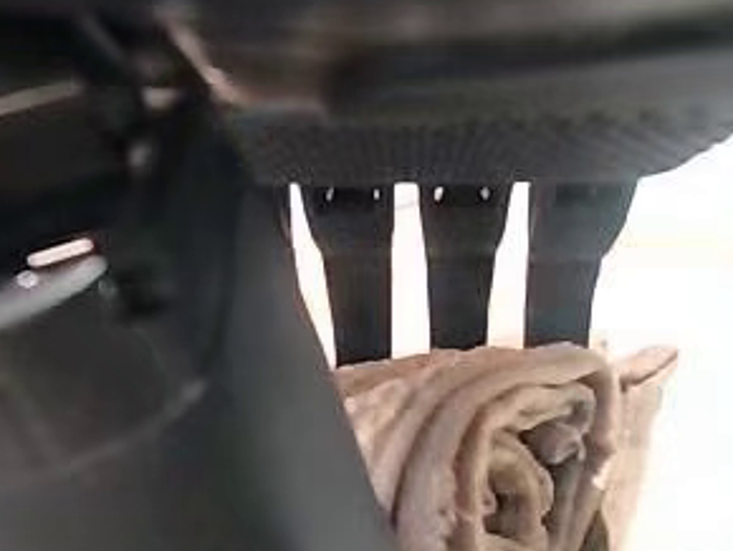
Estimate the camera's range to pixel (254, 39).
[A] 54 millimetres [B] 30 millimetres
[A]
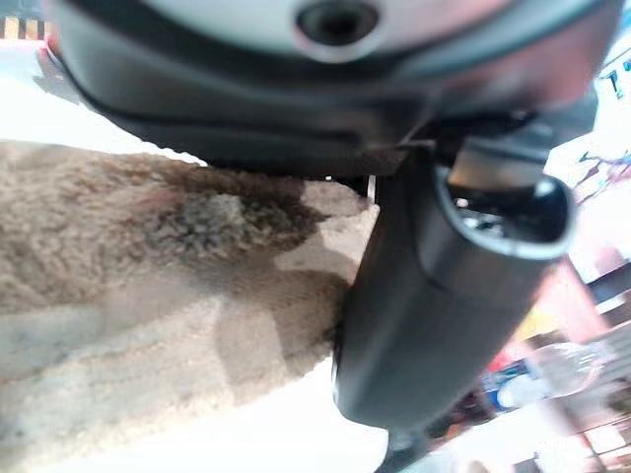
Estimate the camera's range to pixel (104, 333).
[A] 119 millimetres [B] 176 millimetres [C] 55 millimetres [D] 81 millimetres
[D]
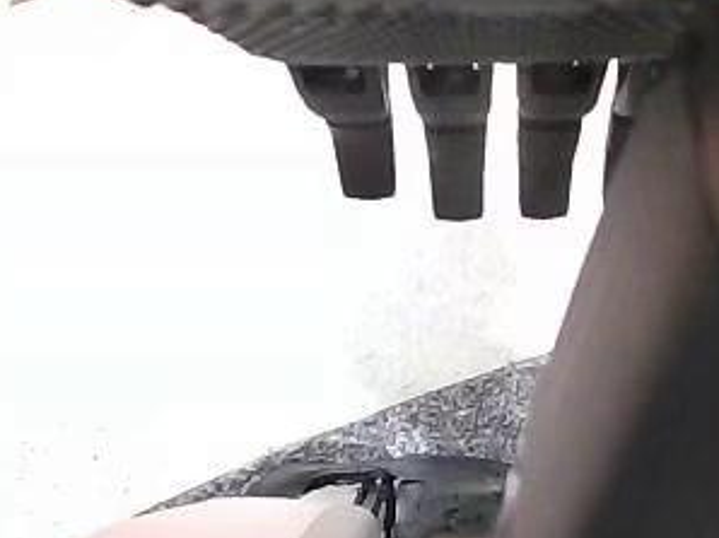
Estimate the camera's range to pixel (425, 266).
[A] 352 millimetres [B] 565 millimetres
[B]
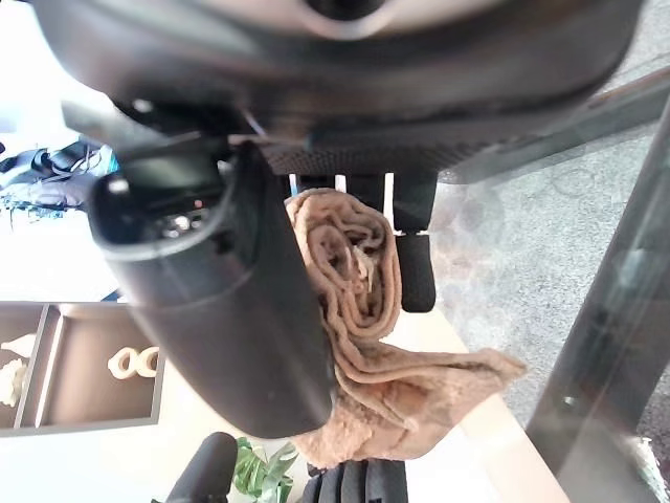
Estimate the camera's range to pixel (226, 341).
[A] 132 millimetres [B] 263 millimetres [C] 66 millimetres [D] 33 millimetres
[C]
